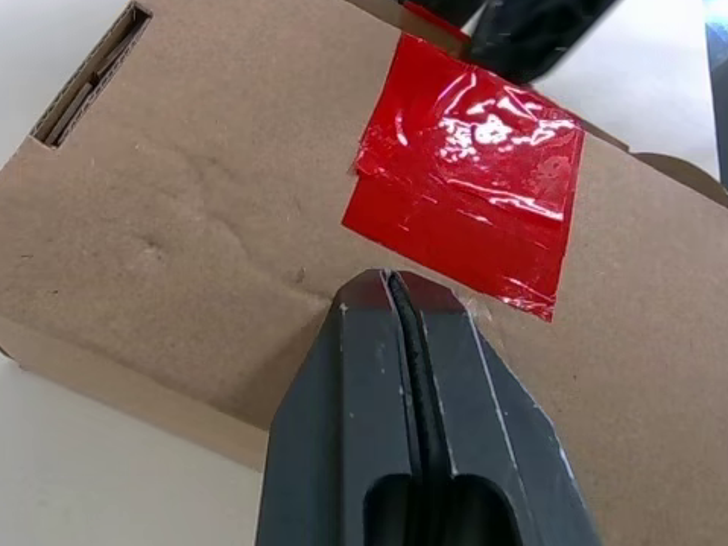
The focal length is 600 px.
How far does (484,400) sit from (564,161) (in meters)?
0.076

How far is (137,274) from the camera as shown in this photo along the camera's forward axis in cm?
9.2

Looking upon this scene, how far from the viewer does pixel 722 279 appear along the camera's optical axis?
126mm

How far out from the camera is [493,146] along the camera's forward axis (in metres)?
0.120

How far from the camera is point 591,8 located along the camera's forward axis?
0.495 feet

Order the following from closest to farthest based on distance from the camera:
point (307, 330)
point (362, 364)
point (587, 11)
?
1. point (362, 364)
2. point (307, 330)
3. point (587, 11)

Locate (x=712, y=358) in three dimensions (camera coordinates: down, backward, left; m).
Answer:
(0.016, -0.117, -0.067)

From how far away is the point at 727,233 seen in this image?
13.2 cm

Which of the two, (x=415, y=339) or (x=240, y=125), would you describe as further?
(x=240, y=125)

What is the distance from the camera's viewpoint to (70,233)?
9.1cm

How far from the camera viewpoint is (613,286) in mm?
116

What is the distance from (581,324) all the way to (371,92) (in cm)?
5.9

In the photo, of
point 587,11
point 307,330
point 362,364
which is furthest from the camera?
point 587,11

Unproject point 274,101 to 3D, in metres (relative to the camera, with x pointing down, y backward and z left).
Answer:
(-0.032, -0.109, 0.017)

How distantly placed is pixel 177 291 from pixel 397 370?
0.043 meters

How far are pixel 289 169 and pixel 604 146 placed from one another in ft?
0.230

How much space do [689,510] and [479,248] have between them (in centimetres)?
5.8

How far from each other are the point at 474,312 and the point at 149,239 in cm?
5.6

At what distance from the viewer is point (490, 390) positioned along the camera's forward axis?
6.6 cm

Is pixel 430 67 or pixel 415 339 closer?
pixel 415 339

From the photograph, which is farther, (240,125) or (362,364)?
(240,125)

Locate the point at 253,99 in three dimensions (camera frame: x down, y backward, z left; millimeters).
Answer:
(-32, -108, 20)

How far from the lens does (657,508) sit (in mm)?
106
